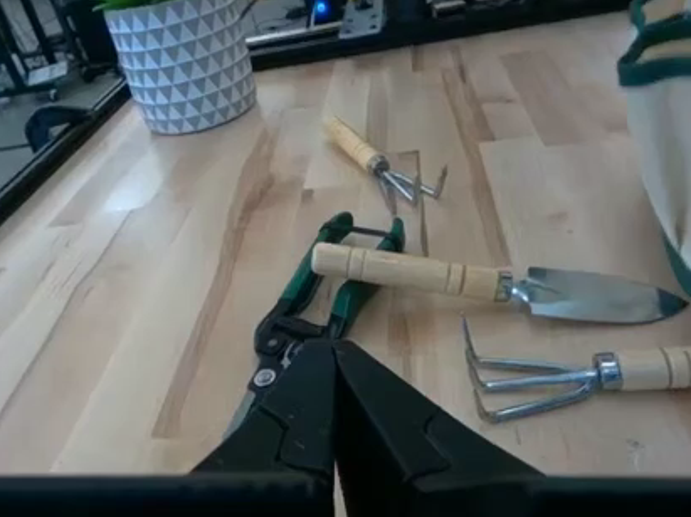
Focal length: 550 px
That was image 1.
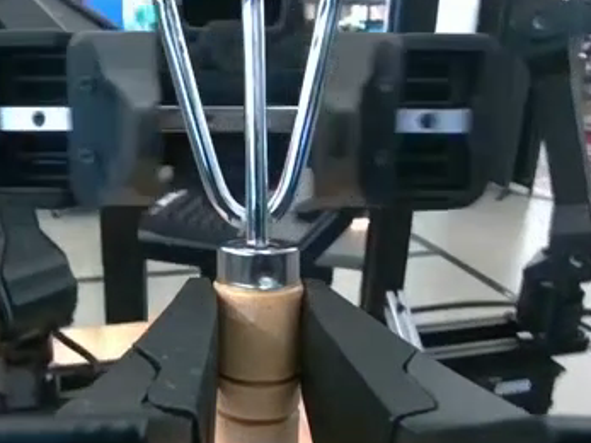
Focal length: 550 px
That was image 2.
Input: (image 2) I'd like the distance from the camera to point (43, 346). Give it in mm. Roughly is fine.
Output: Maybe 480 mm.
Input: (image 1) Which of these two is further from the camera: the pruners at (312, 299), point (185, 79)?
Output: Probably point (185, 79).
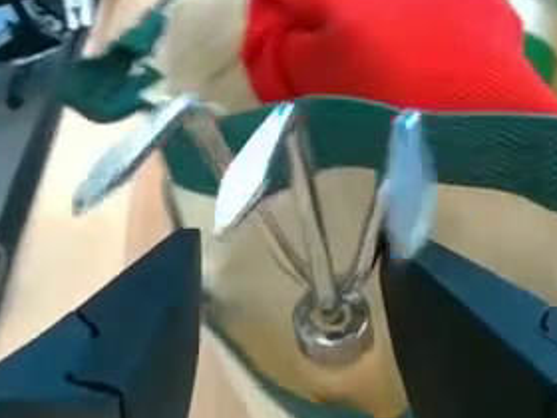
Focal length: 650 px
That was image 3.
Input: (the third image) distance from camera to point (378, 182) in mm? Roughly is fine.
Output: Point (378, 182) sits about 117 mm away.
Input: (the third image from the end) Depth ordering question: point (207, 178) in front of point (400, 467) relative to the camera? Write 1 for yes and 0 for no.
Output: 0
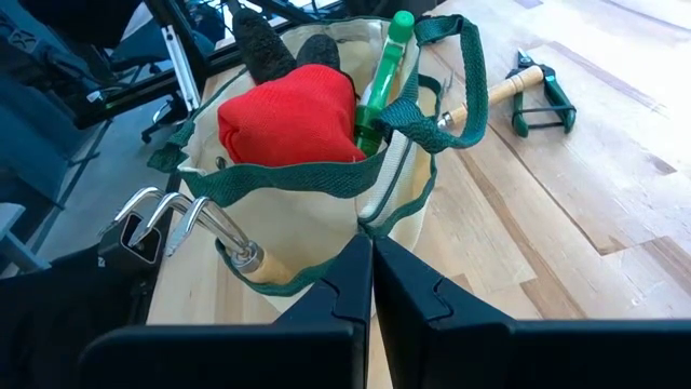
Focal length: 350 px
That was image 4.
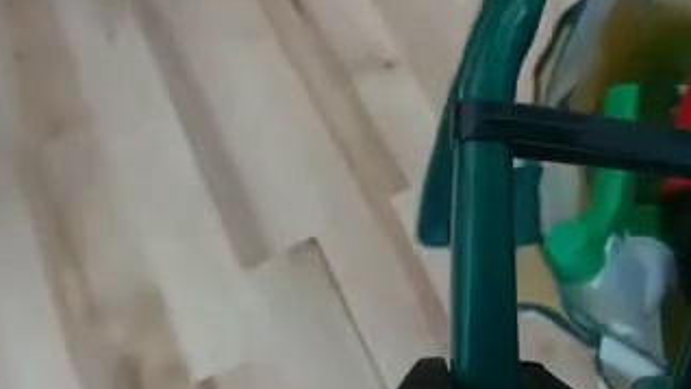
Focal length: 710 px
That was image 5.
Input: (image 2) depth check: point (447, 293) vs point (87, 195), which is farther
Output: Point (447, 293), I'd say.
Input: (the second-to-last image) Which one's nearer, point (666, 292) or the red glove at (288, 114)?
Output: The red glove at (288, 114) is closer.
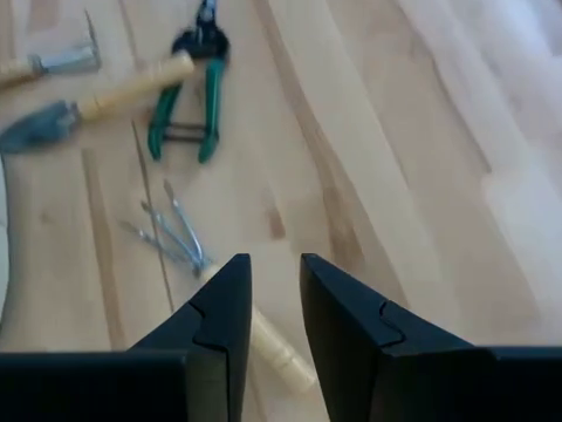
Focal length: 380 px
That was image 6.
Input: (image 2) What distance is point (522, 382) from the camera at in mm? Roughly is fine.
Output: It's 680 mm away.
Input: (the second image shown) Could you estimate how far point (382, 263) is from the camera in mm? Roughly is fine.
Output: I'd estimate 578 mm.
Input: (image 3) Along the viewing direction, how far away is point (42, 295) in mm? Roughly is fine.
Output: Point (42, 295) sits about 321 mm away.
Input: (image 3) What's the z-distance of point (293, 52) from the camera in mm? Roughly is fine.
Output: Somewhere near 134 mm.
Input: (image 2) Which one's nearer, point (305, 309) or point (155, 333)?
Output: Point (155, 333), I think.
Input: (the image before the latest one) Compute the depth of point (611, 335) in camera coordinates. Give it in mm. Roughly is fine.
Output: Roughly 227 mm.
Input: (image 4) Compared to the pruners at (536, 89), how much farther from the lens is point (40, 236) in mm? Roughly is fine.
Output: Around 1669 mm deeper.
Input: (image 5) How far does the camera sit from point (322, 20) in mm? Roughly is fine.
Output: Depth: 431 mm.
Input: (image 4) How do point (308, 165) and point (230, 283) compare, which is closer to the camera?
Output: That would be point (308, 165).
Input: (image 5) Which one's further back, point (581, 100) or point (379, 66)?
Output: Point (379, 66) sits farther back.
